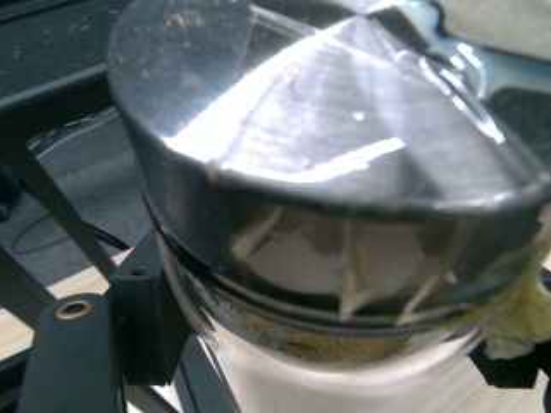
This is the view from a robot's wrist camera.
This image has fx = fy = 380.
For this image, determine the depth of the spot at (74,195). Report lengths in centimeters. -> about 154.6 centimeters
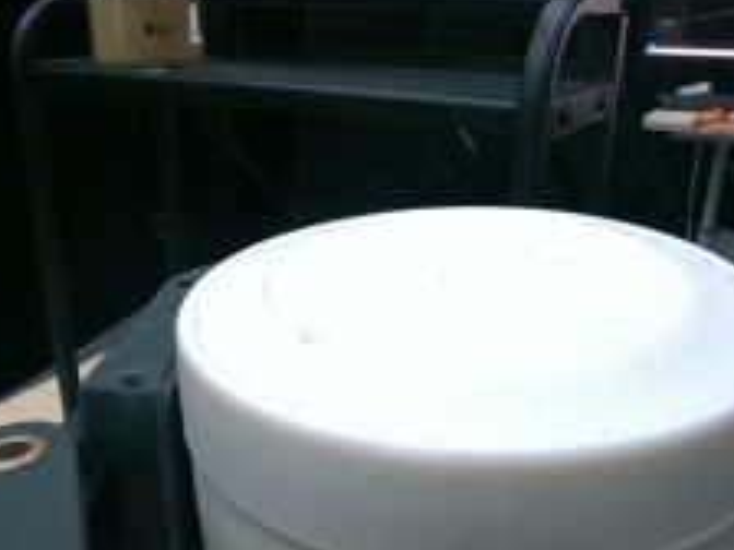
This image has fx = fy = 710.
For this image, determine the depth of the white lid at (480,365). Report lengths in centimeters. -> about 6.3 centimeters
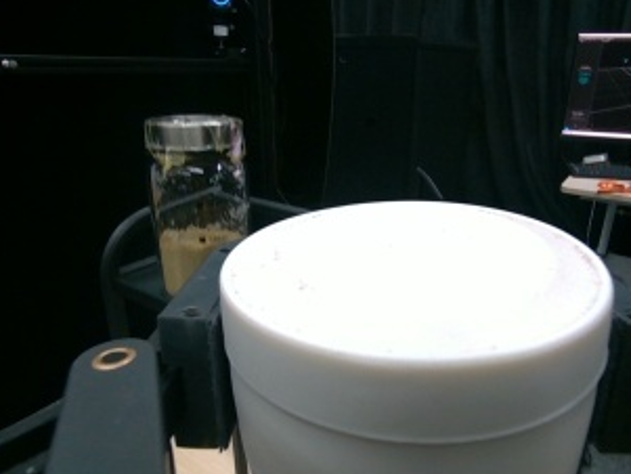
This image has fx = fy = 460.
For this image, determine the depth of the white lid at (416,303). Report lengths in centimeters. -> about 6.3 centimeters
